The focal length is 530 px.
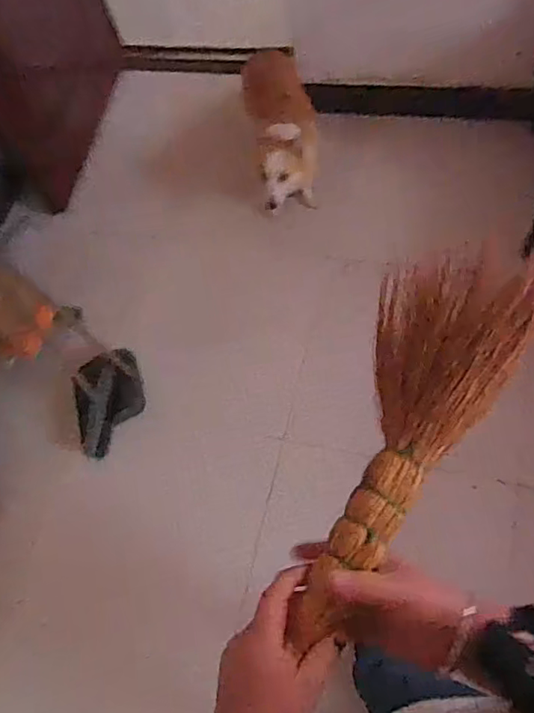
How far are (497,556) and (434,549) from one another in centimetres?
16.0

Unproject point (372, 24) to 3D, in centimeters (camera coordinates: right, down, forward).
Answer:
(31.9, -97.9, 165.0)

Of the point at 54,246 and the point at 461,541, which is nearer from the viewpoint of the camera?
the point at 461,541

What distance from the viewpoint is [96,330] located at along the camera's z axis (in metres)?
2.016

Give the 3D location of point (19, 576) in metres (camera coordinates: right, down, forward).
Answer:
(-0.761, 0.683, 1.612)

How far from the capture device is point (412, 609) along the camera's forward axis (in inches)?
14.90

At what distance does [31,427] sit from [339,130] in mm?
1378

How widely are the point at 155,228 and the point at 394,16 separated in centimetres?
102.4

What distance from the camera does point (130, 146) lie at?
1.999 m

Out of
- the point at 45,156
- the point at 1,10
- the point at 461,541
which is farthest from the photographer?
the point at 45,156

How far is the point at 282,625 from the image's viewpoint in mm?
375

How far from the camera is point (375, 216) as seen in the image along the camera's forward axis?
1.925m

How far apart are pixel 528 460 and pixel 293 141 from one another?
3.444ft

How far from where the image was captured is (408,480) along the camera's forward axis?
401 millimetres

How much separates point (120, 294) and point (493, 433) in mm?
1391

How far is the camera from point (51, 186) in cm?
185.9

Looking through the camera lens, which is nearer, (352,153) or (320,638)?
(320,638)

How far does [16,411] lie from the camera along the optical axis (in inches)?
62.54

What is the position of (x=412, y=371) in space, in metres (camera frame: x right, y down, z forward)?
(0.123, 0.014, 0.444)

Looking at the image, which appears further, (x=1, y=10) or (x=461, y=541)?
(x=1, y=10)

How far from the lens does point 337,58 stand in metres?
1.752

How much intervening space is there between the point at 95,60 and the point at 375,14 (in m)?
0.945

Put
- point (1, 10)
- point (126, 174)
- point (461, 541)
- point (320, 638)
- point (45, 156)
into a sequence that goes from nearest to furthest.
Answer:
point (320, 638) < point (461, 541) < point (1, 10) < point (45, 156) < point (126, 174)
